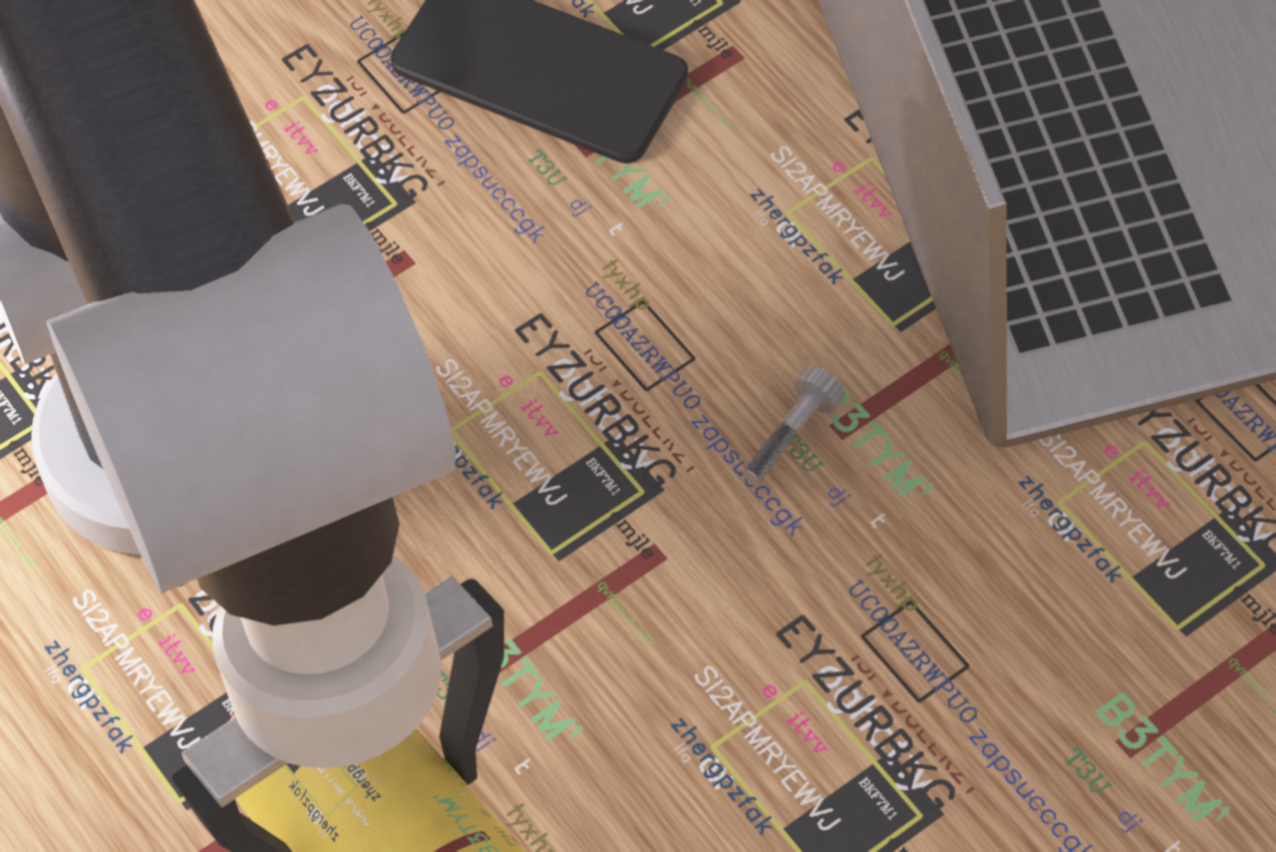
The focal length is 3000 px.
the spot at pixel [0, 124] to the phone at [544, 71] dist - 1.5 ft.
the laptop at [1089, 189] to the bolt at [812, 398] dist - 0.6 ft.
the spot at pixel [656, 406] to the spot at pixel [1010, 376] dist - 0.6 ft.
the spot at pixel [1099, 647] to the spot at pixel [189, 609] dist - 1.4 ft.
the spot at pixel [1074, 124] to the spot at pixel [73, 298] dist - 1.8 ft.
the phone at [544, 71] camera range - 5.2 ft.
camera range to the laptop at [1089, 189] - 5.0 ft.
